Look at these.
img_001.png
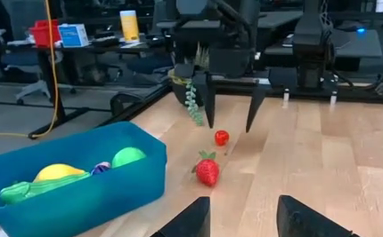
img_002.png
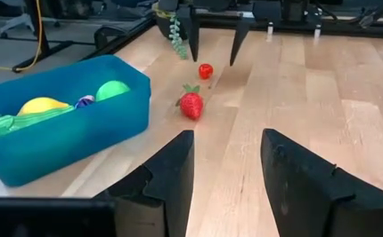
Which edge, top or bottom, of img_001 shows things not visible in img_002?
Top
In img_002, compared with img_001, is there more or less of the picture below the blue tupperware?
More
